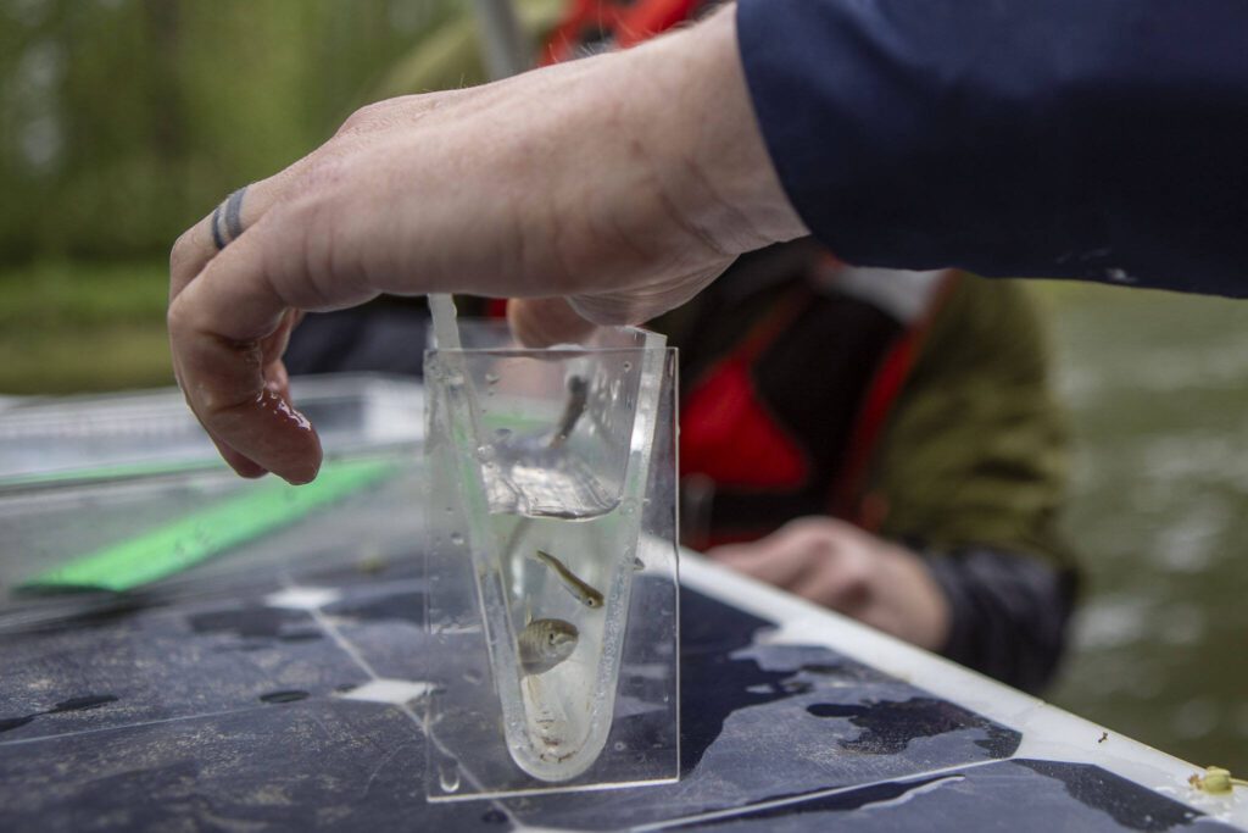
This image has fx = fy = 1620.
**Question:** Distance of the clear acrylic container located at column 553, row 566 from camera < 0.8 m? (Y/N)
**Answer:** Y

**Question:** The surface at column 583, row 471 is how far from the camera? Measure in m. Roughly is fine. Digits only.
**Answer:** 0.43

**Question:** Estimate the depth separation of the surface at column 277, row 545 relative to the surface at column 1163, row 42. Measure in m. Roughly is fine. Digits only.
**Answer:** 0.24

